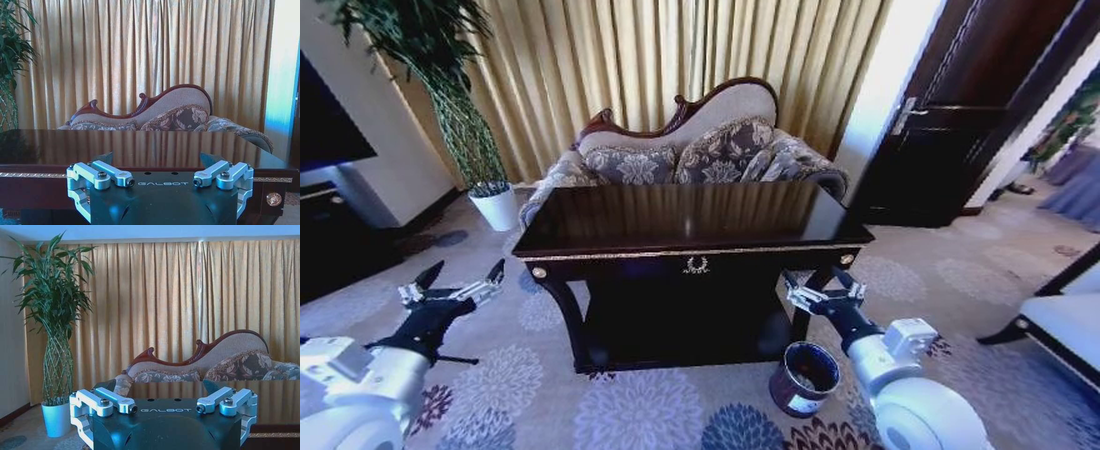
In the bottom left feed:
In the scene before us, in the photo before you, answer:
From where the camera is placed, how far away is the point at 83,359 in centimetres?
267.6

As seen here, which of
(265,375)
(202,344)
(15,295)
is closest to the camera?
(265,375)

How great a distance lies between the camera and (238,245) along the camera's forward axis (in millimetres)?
2667

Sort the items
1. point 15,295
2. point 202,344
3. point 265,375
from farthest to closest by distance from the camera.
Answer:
point 15,295, point 202,344, point 265,375

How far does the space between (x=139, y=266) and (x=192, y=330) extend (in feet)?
3.903

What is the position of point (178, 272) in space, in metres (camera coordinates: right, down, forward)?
(0.401, -0.977, 2.647)

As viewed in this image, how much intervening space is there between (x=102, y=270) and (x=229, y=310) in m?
1.929

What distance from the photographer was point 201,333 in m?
2.669

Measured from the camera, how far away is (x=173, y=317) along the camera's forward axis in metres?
2.661

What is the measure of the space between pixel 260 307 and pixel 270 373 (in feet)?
4.555

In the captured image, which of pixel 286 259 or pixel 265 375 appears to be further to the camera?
pixel 286 259

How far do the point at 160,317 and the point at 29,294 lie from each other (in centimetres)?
159.1

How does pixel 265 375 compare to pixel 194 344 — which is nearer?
pixel 265 375

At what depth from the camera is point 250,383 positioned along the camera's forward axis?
91.2 centimetres

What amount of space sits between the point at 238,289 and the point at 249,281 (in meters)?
0.206

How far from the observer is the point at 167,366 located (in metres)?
2.108

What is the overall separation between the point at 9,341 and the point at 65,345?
3.081 ft

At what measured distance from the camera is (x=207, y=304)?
8.752ft

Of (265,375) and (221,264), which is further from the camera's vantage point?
(221,264)

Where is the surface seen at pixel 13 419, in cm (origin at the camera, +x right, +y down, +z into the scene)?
(-176.3, 101.9, 235.3)

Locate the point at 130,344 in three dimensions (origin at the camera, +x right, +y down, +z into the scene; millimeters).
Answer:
(-292, 62, 2713)

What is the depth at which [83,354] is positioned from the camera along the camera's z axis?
8.780 feet

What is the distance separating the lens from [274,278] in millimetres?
2684
